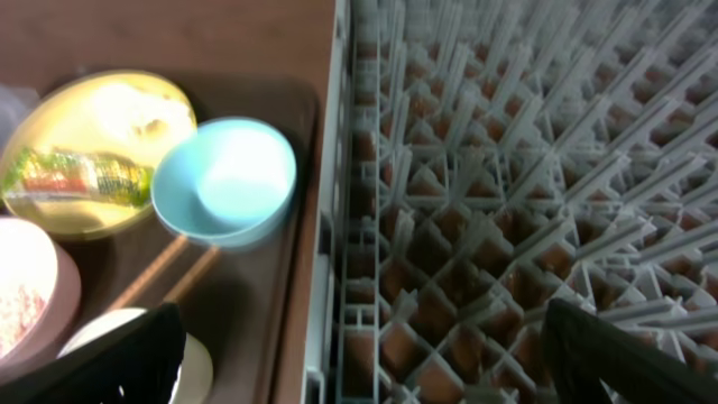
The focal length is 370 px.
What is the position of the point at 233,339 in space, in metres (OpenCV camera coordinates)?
(-0.099, 0.113, 0.295)

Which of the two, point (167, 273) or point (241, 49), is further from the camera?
point (241, 49)

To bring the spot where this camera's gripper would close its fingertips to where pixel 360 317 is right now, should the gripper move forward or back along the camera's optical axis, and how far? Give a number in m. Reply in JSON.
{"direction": "forward", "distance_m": 0.193}

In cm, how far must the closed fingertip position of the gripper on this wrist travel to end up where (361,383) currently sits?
20.6

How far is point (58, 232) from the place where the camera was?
0.320m

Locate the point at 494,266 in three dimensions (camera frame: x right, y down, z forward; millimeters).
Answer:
(119, 57, 313)

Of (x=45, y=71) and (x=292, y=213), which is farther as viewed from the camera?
(x=45, y=71)

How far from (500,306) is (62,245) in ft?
1.282

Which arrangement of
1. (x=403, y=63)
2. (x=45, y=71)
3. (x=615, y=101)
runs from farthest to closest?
(x=45, y=71) > (x=615, y=101) > (x=403, y=63)

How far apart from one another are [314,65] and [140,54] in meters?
0.214

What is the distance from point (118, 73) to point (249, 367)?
1.208 feet

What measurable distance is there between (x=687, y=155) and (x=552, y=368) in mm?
274

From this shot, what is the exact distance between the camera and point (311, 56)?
1.419ft

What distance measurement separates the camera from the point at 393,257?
0.310 meters

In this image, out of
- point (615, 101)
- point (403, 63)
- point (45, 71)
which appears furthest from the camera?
point (45, 71)

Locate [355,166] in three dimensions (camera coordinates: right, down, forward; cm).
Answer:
(-0.1, -3.2, 34.9)

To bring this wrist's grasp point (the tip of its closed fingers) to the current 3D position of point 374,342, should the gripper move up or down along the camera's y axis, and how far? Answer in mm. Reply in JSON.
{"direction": "down", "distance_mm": 75}

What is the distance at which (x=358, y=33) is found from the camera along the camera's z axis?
0.433 metres

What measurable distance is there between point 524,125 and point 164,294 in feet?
1.123

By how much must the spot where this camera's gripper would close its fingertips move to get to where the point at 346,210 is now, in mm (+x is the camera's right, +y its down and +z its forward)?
(-8, -26, 214)

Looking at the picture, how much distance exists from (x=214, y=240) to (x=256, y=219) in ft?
0.203

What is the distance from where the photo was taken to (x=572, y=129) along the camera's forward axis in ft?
1.066

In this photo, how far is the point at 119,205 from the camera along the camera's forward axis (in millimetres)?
342

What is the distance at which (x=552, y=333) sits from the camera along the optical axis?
9.2 cm

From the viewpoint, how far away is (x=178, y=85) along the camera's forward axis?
414mm

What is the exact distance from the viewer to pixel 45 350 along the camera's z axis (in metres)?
0.290

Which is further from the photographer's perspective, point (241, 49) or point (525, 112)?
point (241, 49)
